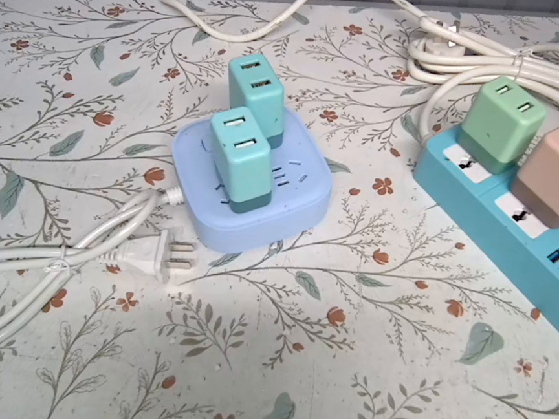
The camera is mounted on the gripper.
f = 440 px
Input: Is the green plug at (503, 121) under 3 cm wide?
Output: no
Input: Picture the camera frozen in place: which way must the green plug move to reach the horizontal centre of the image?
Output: left
